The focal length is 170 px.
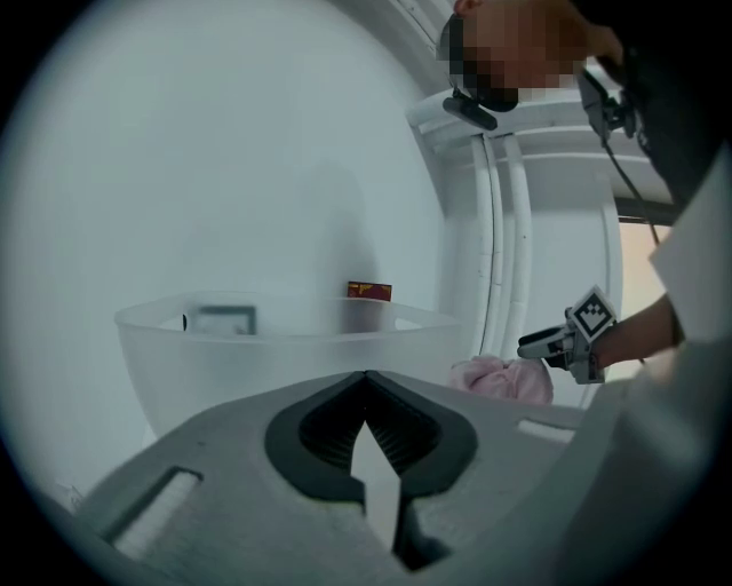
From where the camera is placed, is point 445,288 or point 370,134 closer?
point 370,134

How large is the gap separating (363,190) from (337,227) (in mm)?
177

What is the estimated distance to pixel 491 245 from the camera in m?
0.722

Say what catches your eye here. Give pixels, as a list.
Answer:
- basket (264, 342)

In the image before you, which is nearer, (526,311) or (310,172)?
(310,172)

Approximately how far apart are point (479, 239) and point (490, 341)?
0.513 meters

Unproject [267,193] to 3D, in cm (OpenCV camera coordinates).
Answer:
(-22.1, -22.0, 32.7)

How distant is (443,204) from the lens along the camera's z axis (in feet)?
3.368

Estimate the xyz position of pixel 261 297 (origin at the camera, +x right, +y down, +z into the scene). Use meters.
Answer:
(-0.224, 0.011, 0.340)

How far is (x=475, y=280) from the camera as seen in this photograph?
3.194 ft

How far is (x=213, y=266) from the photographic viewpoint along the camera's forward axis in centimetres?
27.0

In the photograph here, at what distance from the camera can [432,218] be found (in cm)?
92.1

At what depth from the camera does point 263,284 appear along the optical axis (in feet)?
1.144

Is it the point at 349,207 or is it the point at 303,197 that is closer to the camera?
the point at 303,197

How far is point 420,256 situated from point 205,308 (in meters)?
0.849

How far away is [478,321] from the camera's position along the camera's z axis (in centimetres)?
75.5

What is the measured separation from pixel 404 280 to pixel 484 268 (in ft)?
1.351

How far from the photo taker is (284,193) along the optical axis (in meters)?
0.355
